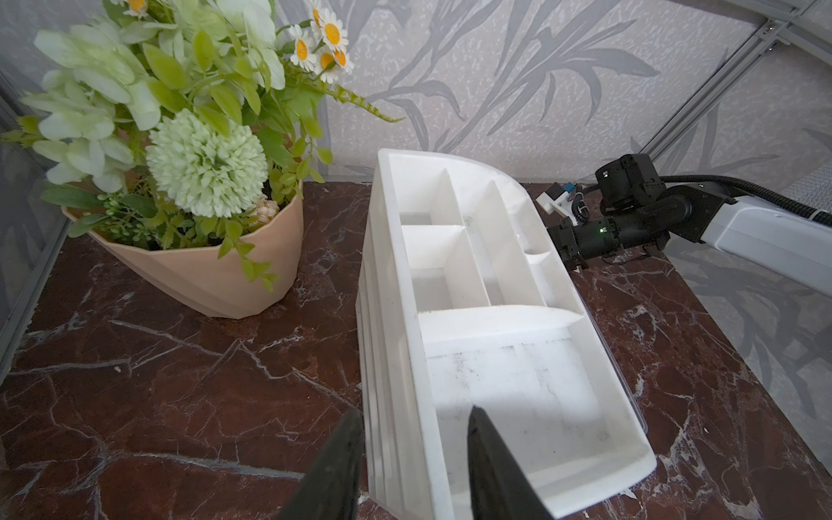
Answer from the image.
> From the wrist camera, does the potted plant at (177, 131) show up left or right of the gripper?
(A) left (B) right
(A)
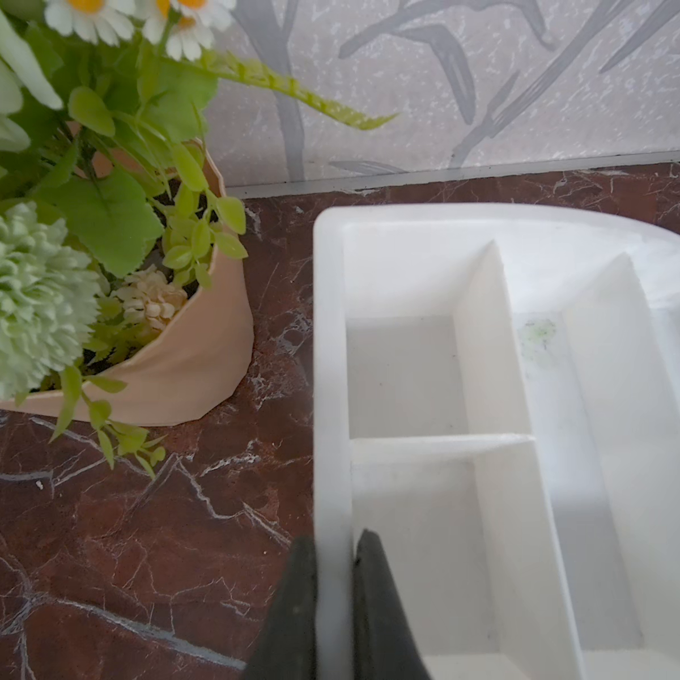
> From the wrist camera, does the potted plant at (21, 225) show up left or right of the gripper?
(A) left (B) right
(A)
